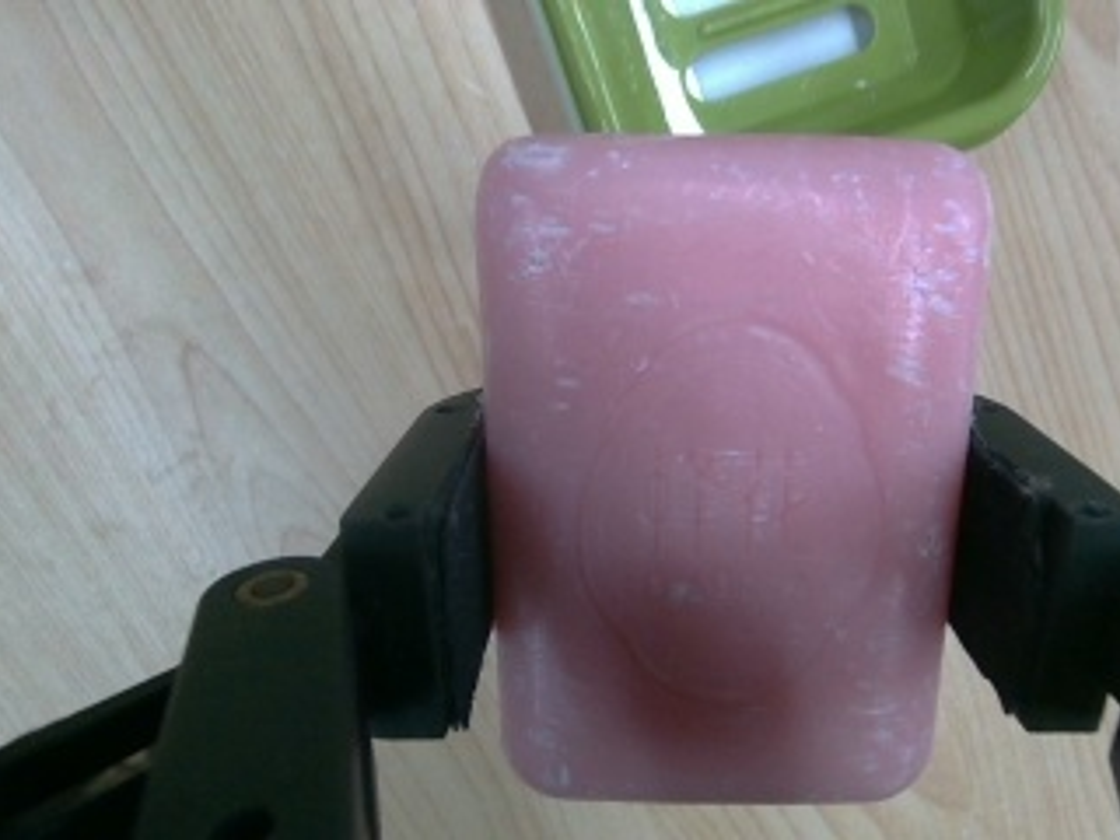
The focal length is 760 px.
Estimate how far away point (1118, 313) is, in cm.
19.0
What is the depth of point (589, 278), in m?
0.065
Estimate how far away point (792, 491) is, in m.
0.069
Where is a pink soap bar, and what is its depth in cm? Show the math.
Position in the image: (722, 456)
Endpoints: (489, 466), (961, 477)
Apparent size = sqrt((961 - 489)^2 + (477 - 466)^2) = 472 px
Actual size: about 4.5 cm
Depth = focal length * actual size / apparent size = 760 * 4.5 / 472 = 7.2 cm
